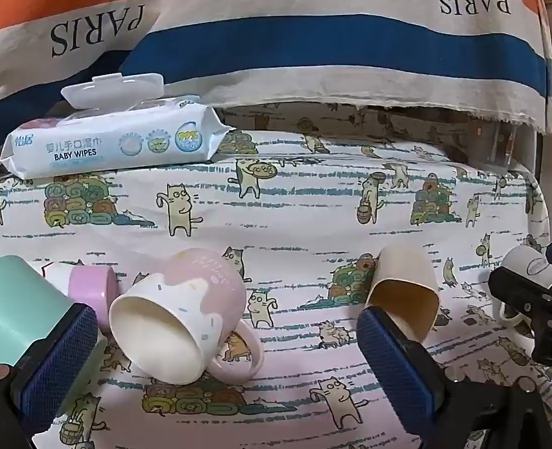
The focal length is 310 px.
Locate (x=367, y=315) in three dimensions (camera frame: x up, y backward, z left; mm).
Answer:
(-33, -108, -35)

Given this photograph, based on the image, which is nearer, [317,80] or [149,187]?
[149,187]

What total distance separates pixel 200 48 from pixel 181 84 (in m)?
0.05

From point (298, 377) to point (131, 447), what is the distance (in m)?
0.14

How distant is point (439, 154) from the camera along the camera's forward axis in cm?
44.9

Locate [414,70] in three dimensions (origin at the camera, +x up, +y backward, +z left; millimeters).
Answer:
(191, -331, -185)

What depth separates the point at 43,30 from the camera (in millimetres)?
174

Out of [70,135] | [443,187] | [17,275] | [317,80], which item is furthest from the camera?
[443,187]

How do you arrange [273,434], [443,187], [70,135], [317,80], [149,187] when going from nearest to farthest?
[273,434] < [70,135] < [149,187] < [317,80] < [443,187]

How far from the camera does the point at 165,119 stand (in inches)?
9.38

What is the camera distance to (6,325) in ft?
0.40

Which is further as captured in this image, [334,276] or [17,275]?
[334,276]

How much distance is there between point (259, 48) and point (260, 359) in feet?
1.05

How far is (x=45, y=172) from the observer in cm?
21.6

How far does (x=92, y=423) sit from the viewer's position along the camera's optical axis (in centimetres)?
15.3

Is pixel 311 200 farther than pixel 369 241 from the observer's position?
No

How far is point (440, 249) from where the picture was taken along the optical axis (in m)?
0.39

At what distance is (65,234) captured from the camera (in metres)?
0.25

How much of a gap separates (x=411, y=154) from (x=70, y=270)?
45.3 cm

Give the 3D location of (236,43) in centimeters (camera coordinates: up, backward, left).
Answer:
(20.1, -30.0, 3.7)

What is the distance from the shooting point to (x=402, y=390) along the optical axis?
0.08 m

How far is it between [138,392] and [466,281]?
1.419 ft

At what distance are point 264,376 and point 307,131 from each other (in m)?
0.34
